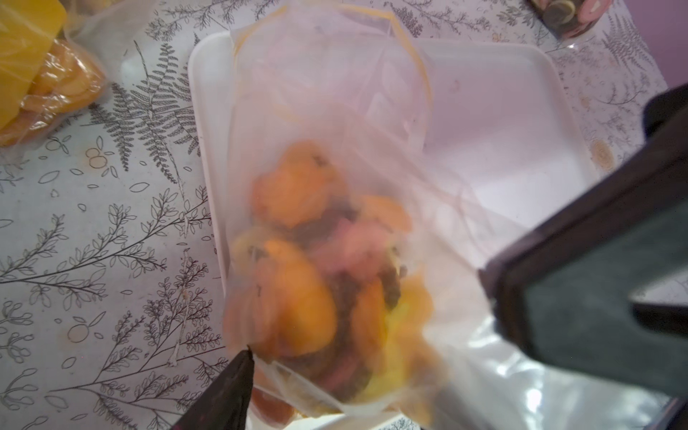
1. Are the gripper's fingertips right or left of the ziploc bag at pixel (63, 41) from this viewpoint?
right
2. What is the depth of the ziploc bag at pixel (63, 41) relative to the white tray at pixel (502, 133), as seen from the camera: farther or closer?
closer
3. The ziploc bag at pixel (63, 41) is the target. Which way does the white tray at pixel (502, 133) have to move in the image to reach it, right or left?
left
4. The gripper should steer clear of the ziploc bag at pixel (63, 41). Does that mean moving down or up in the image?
down
